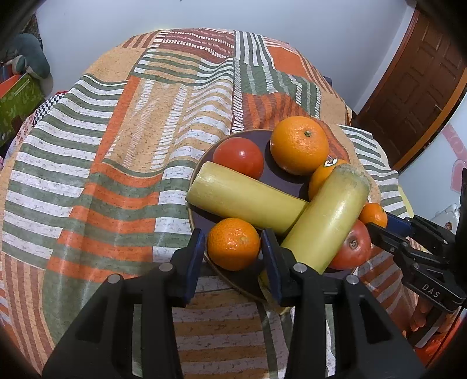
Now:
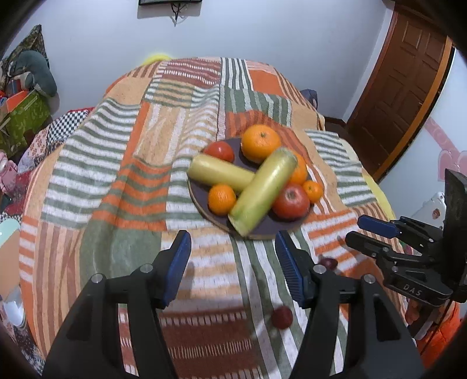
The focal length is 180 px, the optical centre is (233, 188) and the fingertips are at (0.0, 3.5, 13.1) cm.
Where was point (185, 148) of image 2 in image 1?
[184, 146]
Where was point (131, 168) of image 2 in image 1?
[98, 182]
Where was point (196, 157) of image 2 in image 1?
[202, 167]
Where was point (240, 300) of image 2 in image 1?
out of view
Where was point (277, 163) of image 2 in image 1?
[344, 195]
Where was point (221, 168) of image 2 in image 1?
[247, 193]
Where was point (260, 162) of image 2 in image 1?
[302, 176]
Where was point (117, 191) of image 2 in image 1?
[76, 223]
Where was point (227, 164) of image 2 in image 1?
[256, 183]
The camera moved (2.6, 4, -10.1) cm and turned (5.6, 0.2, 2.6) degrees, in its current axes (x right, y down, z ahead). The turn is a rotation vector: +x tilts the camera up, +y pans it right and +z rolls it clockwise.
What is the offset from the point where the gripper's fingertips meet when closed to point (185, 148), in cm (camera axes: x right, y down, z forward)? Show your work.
Match in image 1: (184, 146)
Lens distortion: small
With the camera's turn undone = (184, 146) rotated by (-5.6, -0.2, -2.6) degrees = (183, 166)
Disparity in y = 166 − 148 = 18 px
Pixels from centre = 166 − 188 = -22 px
Depth = (focal length × move down − pixels from centre × move ahead) / disparity = (180 × 4 − (-22) × (-10.1)) / 18 = (720 − 222.2) / 18 = 497.8 / 18 = 27.7 cm
Right of the camera ≈ -7.8 cm
Down from the camera ≈ -6.3 cm
From the fingertips = (right, down, depth) − fingertips = (-7.8, -6.3, 27.7) − (0.0, 3.5, 13.1) = (-7.8, -9.8, 14.6) cm
Between the fingers? no
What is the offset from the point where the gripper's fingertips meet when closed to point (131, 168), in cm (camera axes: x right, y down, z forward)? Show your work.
Match in image 1: (98, 182)
Lens distortion: significant, but it mostly cancels in the depth
With the camera's turn undone = (98, 182) rotated by (-5.6, -0.2, -2.6) degrees = (97, 206)
Disparity in y = 206 − 168 = 38 px
Pixels from centre = 206 − 188 = 18 px
Depth = (focal length × move down − pixels from centre × move ahead) / disparity = (180 × 4 − 18 × (-10.1)) / 38 = (720 − (-181.8)) / 38 = 901.8 / 38 = 23.7 cm
Right of the camera ≈ -15.4 cm
Down from the camera ≈ -2.9 cm
From the fingertips = (right, down, depth) − fingertips = (-15.4, -2.9, 23.7) − (0.0, 3.5, 13.1) = (-15.4, -6.4, 10.6) cm
Between the fingers? no
